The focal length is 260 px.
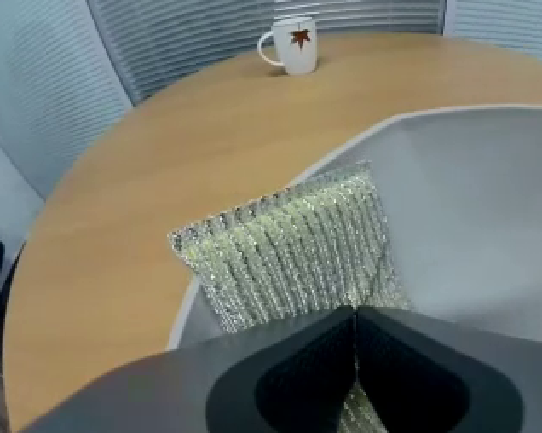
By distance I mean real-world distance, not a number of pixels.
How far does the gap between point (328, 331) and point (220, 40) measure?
0.87 metres

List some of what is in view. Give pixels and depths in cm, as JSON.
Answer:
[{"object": "round wooden table", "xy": [167, 150], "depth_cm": 36.5}, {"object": "white mug", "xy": [292, 43], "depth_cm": 37.9}]

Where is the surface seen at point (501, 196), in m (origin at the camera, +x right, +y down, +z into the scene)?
(0.147, -0.009, 0.122)

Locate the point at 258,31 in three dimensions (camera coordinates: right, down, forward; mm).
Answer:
(-67, -544, 670)

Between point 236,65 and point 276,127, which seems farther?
point 236,65

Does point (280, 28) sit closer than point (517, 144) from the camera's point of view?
No

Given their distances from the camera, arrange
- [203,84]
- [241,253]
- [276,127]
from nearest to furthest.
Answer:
[241,253]
[276,127]
[203,84]

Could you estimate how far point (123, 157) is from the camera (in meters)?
0.40

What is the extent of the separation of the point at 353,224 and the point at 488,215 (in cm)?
10.2

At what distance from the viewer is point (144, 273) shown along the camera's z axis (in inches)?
9.28

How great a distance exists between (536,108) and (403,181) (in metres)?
0.10

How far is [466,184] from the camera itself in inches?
5.08

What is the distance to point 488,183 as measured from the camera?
12.3 centimetres

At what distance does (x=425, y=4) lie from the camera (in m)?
0.49

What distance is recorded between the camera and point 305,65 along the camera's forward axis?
1.356ft

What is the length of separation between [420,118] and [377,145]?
3.1 cm

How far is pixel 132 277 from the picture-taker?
0.779ft

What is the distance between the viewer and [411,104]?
0.28 metres
